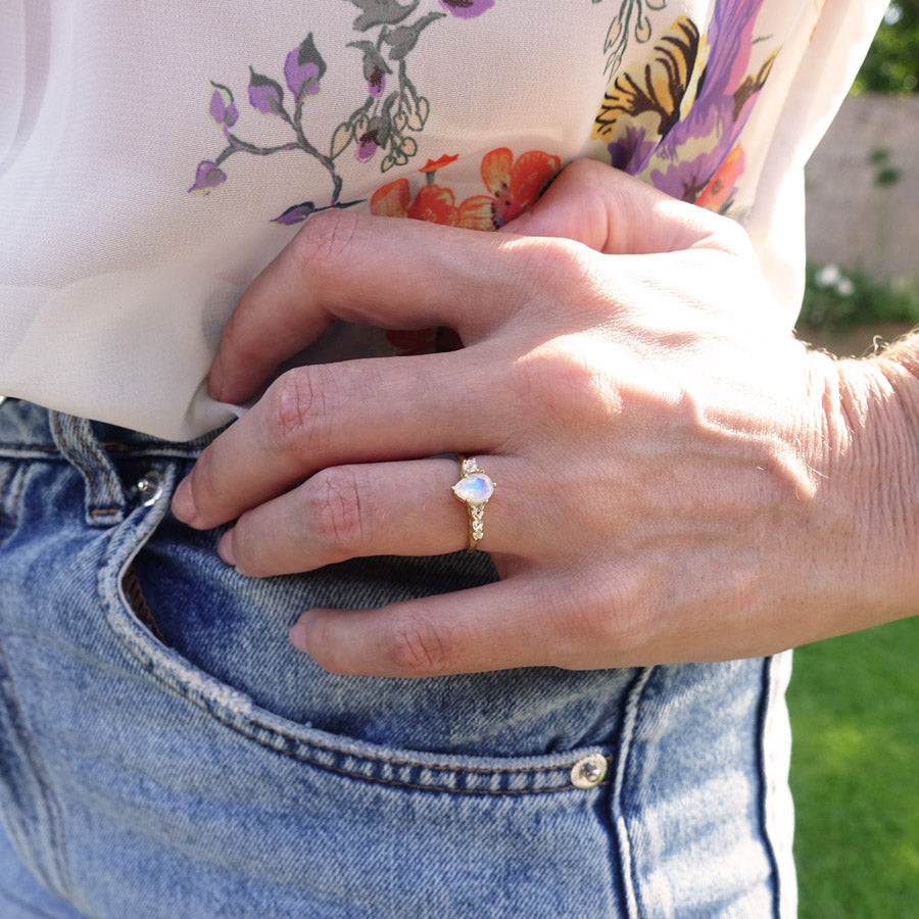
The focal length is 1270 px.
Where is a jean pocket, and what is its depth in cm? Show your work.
Location: (257, 659)
Endpoints: (102, 569), (592, 785)
Span in the image = sqrt((592 - 102)^2 + (785 - 569)^2) = 535 px
True span ≈ 11.2 cm
Distance = focal length * true span / span in the image = 1270 * 11.2 / 535 = 26.6 cm
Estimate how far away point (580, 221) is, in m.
0.263
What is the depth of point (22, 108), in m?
0.239
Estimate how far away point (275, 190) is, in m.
0.245
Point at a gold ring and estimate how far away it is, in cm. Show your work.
Location: (474, 497)
Endpoints: (471, 456), (475, 549)
Span in the image = sqrt((475 - 471)^2 + (549 - 456)^2) = 93 px
True span ≈ 1.8 cm
Distance = focal length * true span / span in the image = 1270 * 1.8 / 93 = 24.6 cm
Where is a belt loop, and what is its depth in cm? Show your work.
Location: (90, 469)
Endpoints: (59, 412), (116, 523)
Span in the image = sqrt((116 - 59)^2 + (523 - 412)^2) = 125 px
True span ≈ 2.7 cm
Distance = focal length * true span / span in the image = 1270 * 2.7 / 125 = 27.4 cm
